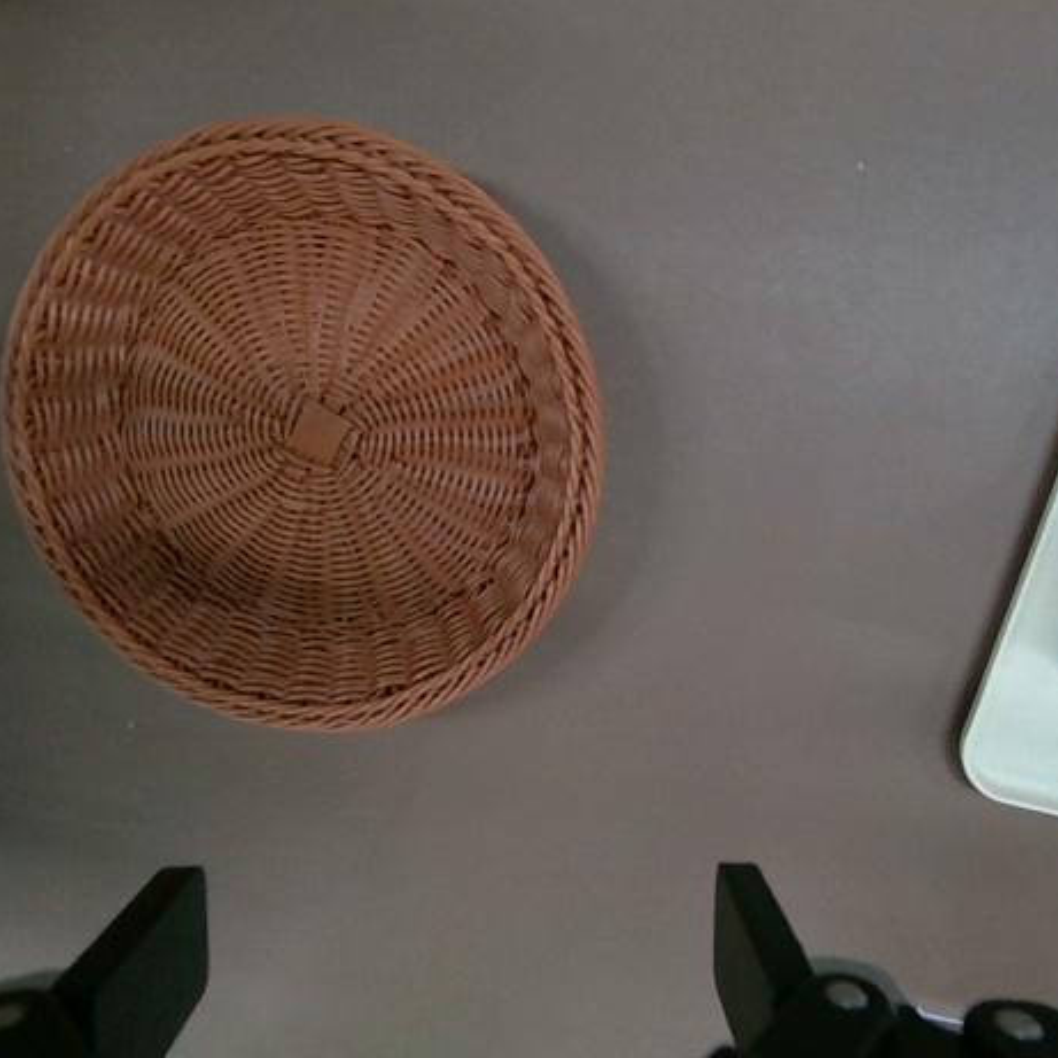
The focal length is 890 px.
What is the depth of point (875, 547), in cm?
48.0
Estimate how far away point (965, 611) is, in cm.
48.6
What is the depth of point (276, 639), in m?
0.481
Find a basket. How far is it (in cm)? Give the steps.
Pixel: (306, 428)
Edges: (301, 120), (301, 728)
Size in pixels = 728 − 120 = 608 px
Real size ≈ 29.0 cm
Distance from the camera = focal length × real size / size in pixels = 890 × 29.0 / 608 = 42.5 cm
